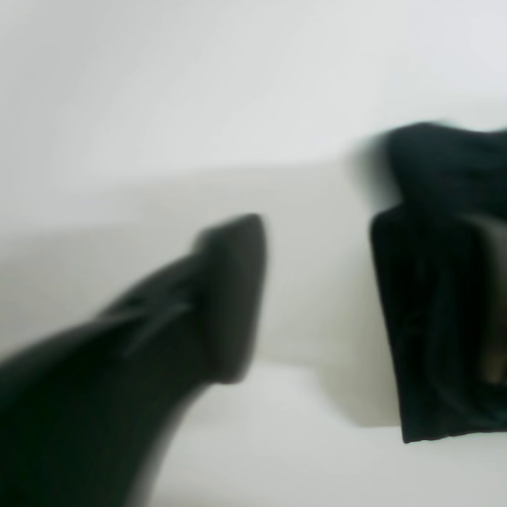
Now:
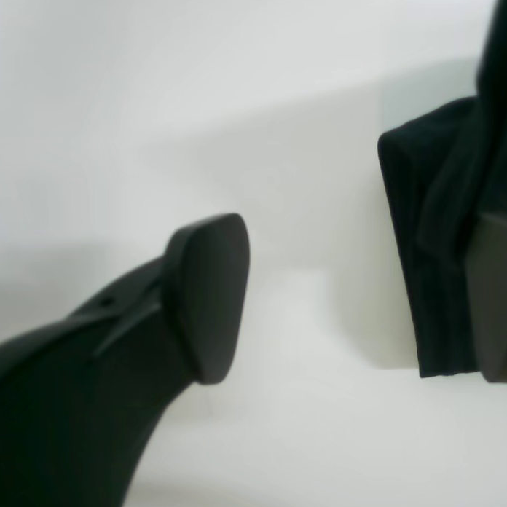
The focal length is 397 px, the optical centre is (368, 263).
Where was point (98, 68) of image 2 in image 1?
[17, 66]
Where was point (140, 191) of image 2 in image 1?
[71, 217]
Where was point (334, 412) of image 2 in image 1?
[305, 473]
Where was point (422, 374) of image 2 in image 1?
[405, 437]
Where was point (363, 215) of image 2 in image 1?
[339, 257]
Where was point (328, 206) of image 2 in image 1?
[300, 244]
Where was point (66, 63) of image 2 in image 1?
out of view
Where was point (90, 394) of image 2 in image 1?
on the gripper
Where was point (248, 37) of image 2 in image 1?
[205, 42]
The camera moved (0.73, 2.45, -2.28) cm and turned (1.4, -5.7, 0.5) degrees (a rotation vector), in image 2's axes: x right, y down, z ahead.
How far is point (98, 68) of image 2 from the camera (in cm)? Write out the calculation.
Same point in image 1: (17, 66)
Lens distortion: too large to triangulate
Depth by eye ≈ 21.7 cm
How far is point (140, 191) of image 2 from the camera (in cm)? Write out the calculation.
Same point in image 1: (71, 217)
Lens distortion: small
Corrected for the turn = (71, 217) rotated by (-1.4, 5.7, -0.5) degrees = (129, 232)
Disparity in y = 232 - 191 = 41 px
Pixels from centre = 232 - 263 = -31 px
Depth = (focal length * move down - pixels from centre * move ahead) / disparity = (397 * 2.45 - (-31) * (-2.28)) / 41 = (972.65 - 70.68) / 41 = 901.97 / 41 = 22.0 cm
